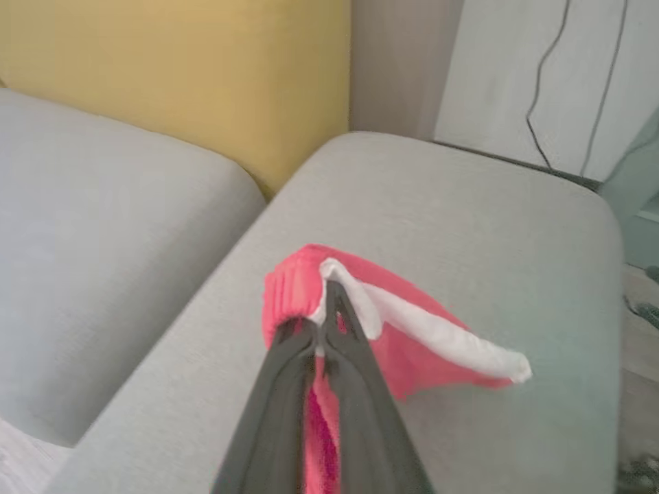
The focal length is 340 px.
Q1. Figure out whether pixel <487, 112> or pixel <351, 361> is nearer the camera.
A1. Pixel <351, 361>

Q2. I'm wondering how far pixel <353, 225> is from pixel <216, 53>. Round it.
A2. 38 cm

Q3. Camera-to-pixel <78, 430> range? Round it.
A3. 46 cm

